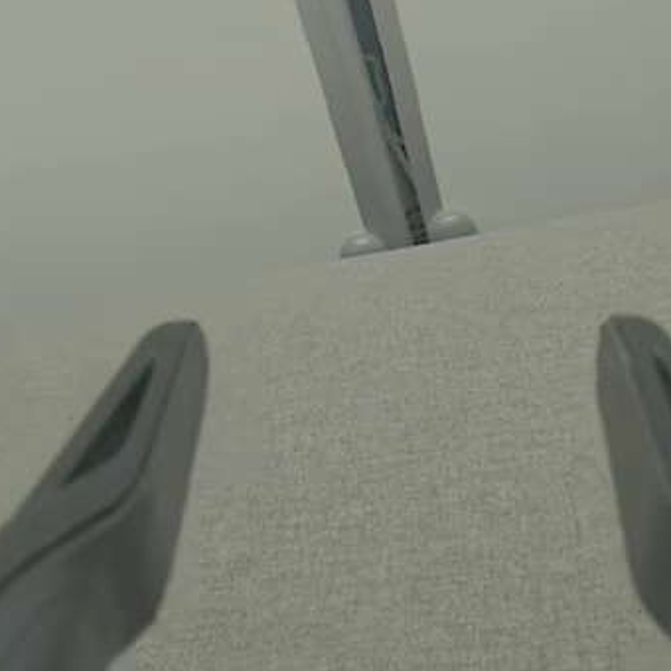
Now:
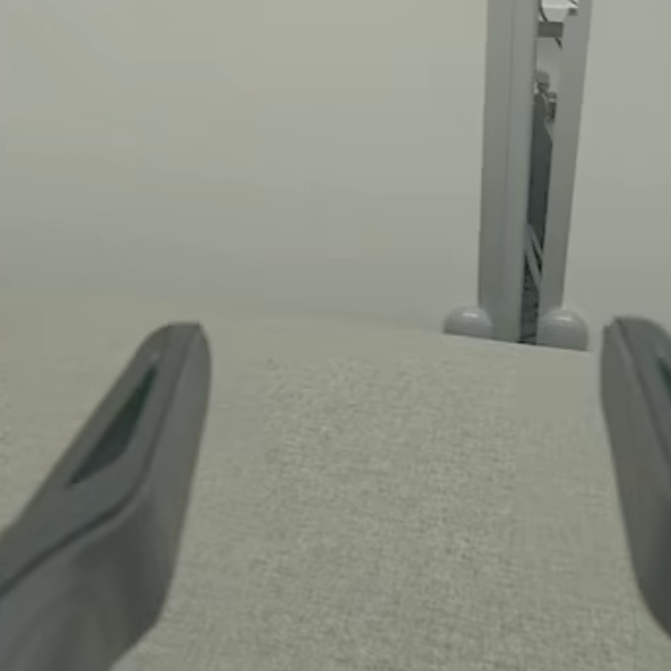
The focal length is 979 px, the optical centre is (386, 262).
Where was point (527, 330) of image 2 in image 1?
[418, 233]
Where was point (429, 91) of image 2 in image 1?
[255, 44]
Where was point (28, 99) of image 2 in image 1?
out of view
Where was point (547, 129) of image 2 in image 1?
[372, 32]
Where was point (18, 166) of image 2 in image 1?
out of view
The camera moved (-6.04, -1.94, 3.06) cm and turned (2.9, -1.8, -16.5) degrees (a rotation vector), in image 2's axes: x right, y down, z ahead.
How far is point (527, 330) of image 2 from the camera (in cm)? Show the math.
Match in image 1: (418, 233)
Lens distortion: small
Without the rotation = (418, 233) rotated by (-2.9, 1.8, 16.5) degrees = (448, 297)
Shift in x = 448 − 527 = -79 px
Pixels from centre = 448 − 386 = 62 px
Depth = (focal length × move right − pixels from centre × move ahead) / shift = (979 × (-6.04) − 62 × 3.06) / (-79) = (-5913.16 − 189.72) / (-79) = -6102.88 / (-79) = 77.3 cm
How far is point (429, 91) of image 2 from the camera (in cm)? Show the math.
Match in image 1: (255, 44)
Lens distortion: small
Without the rotation = (255, 44) rotated by (-2.9, 1.8, 16.5) degrees = (346, 72)
Shift in x = 346 − 429 = -83 px
Pixels from centre = 346 − 386 = -40 px
Depth = (focal length × move right − pixels from centre × move ahead) / shift = (979 × (-6.04) − (-40) × 3.06) / (-83) = (-5913.16 − (-122.4)) / (-83) = -5790.76 / (-83) = 69.8 cm
